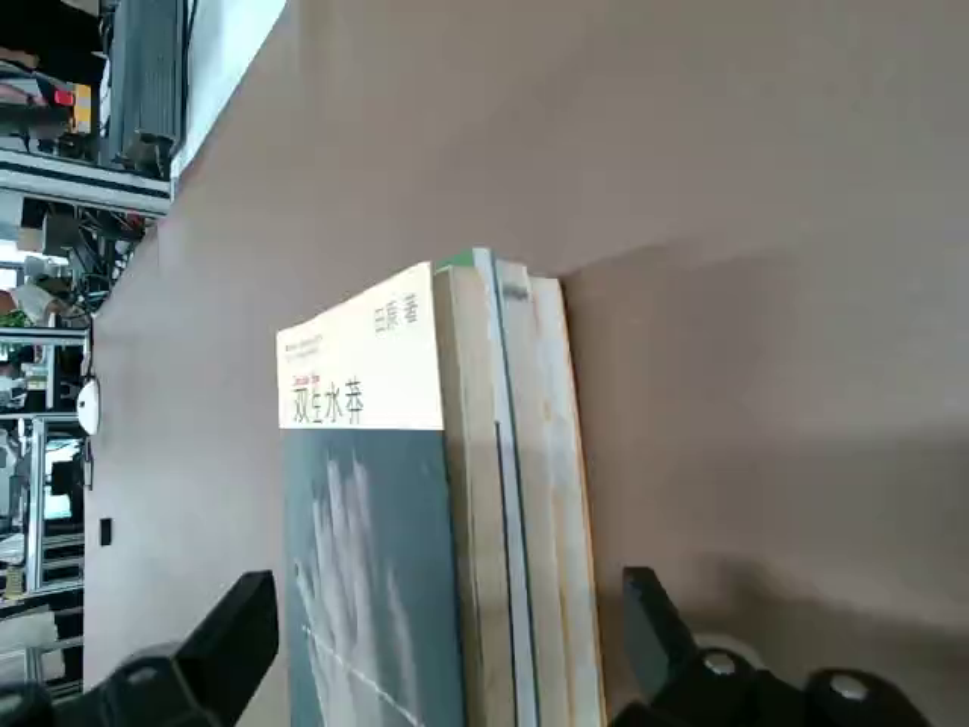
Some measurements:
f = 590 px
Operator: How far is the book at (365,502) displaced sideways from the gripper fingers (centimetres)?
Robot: Relative to the jaws, the side-to-side position of the book at (365,502) is 3.7 cm left.
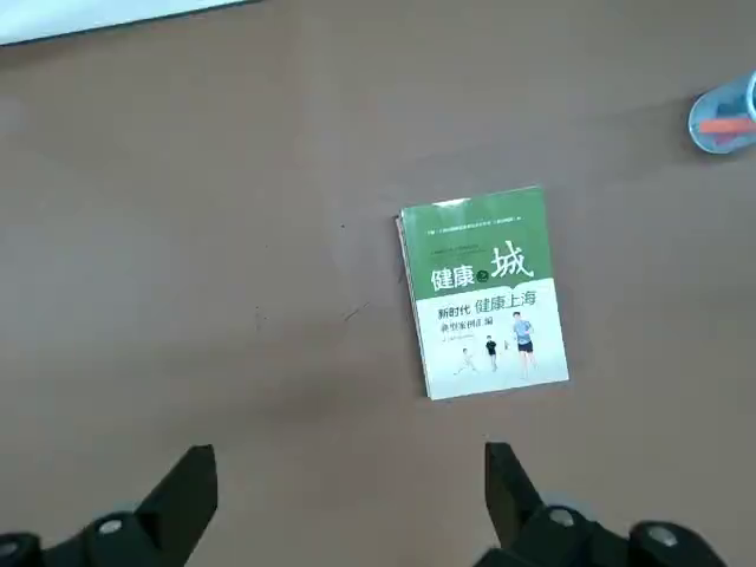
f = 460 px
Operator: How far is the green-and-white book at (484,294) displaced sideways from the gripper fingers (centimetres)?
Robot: Relative to the jaws, the side-to-side position of the green-and-white book at (484,294) is 13.6 cm right.
